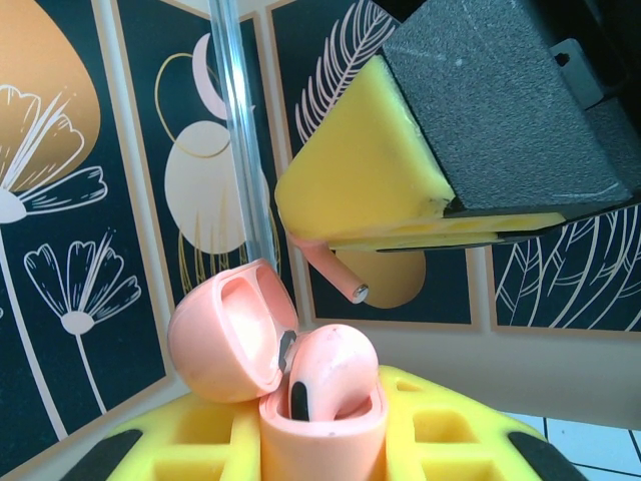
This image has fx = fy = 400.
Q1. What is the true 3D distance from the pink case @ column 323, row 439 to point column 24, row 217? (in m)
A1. 0.546

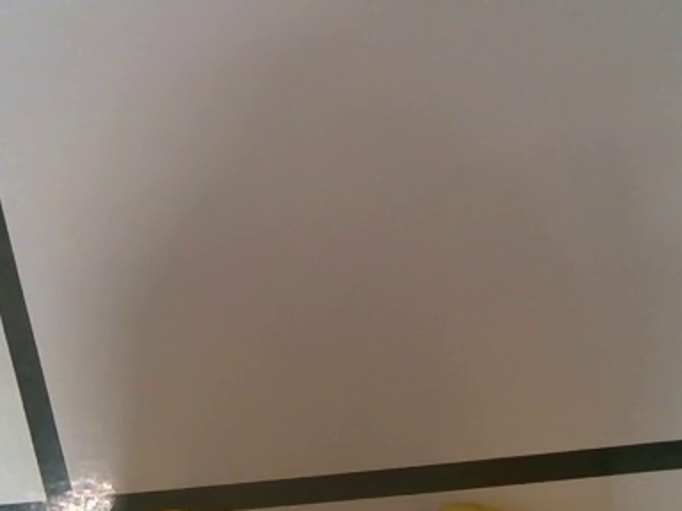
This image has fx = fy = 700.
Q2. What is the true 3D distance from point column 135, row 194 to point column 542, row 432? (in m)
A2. 0.059

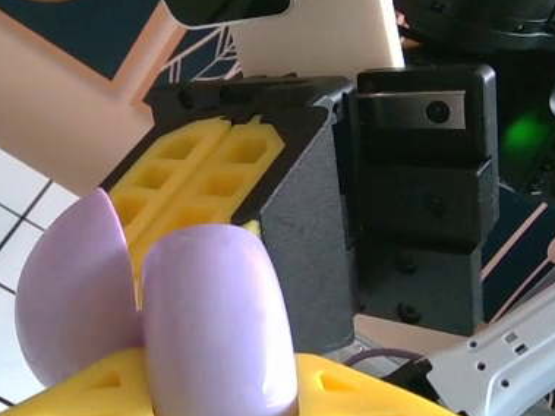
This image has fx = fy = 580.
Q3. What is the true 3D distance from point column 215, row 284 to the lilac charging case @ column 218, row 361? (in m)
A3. 0.010

